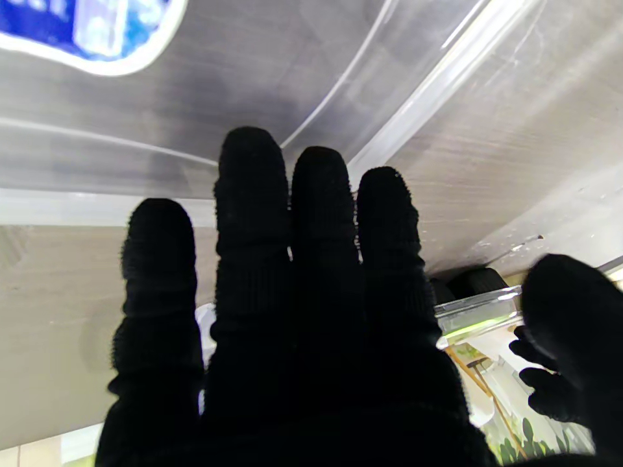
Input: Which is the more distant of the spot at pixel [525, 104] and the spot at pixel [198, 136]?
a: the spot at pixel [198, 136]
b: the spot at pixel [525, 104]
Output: b: the spot at pixel [525, 104]
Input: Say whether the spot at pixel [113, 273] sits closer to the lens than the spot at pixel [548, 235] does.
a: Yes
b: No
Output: a: Yes
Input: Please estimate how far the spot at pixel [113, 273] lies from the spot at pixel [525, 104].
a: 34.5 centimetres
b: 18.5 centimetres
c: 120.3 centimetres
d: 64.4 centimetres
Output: b: 18.5 centimetres
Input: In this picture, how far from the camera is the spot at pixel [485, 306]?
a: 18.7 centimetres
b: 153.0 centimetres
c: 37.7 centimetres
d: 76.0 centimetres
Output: c: 37.7 centimetres
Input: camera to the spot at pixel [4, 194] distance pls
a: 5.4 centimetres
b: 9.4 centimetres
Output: b: 9.4 centimetres
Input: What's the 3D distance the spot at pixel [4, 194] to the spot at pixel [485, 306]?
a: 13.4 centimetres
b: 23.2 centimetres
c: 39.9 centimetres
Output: c: 39.9 centimetres
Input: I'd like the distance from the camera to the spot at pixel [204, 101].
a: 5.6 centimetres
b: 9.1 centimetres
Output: b: 9.1 centimetres
